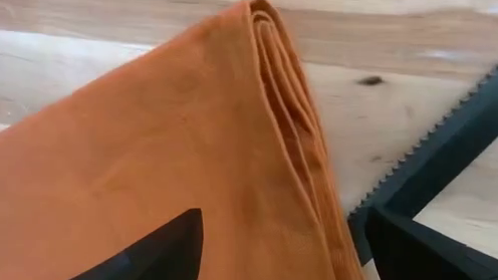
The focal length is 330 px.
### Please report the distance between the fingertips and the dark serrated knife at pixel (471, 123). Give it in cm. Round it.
approximately 6cm

